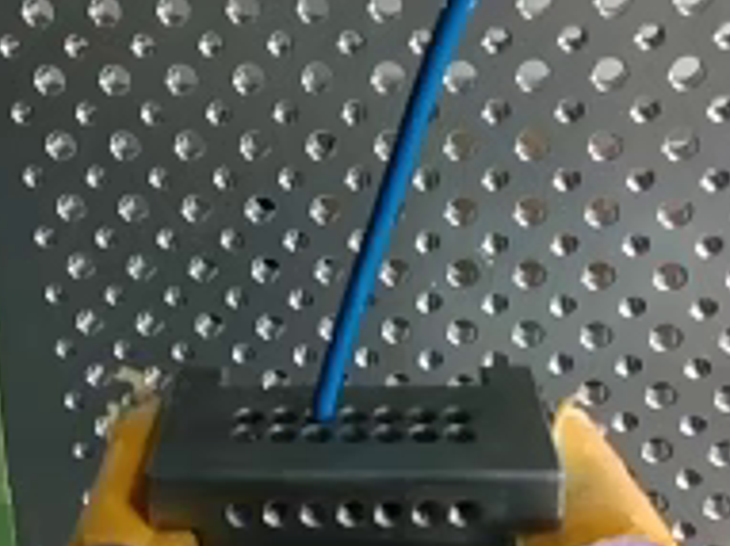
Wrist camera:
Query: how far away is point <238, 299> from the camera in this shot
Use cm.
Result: Approximately 36.2 centimetres.
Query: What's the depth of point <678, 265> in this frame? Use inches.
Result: Depth: 13.2 inches.
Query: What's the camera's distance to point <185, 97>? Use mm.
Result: Its depth is about 332 millimetres.
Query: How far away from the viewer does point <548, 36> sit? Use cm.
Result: Roughly 31.2 centimetres from the viewpoint.
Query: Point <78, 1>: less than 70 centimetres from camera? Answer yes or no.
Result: yes
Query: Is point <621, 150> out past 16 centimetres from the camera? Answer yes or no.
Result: yes
